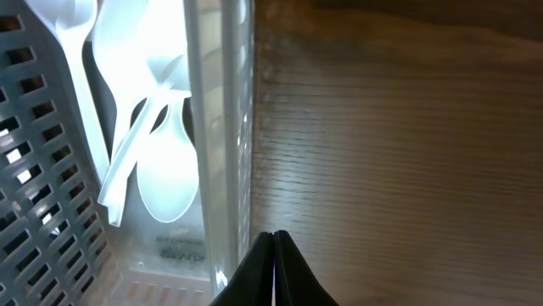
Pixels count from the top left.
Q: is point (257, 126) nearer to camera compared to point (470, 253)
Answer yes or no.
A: Yes.
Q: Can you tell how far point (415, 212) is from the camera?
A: 7 in.
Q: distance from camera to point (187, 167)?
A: 7 in.
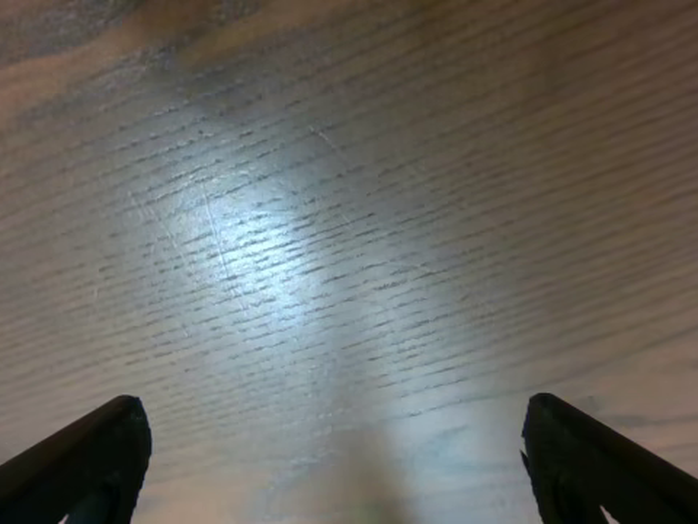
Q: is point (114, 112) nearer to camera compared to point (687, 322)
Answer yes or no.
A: Yes.
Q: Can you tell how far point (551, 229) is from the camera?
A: 6 in.
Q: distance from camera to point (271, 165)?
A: 5 in.
